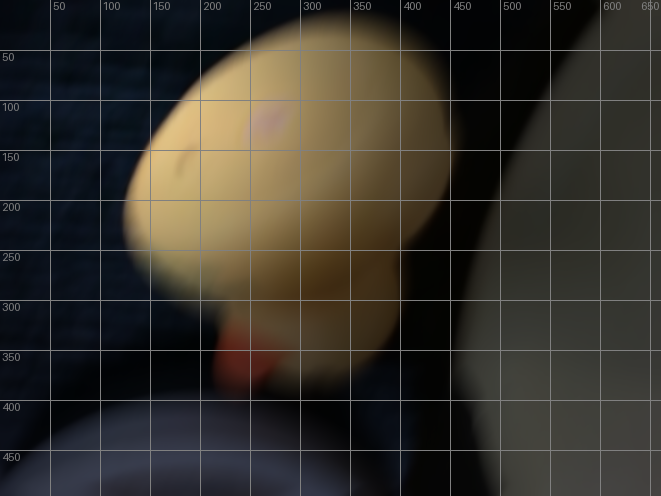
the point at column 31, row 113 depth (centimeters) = 12.4
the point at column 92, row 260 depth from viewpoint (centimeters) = 12.9
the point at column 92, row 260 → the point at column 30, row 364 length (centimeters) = 2.2
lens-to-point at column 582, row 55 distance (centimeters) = 13.0
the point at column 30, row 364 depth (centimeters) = 13.1
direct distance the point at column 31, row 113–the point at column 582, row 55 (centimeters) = 9.2
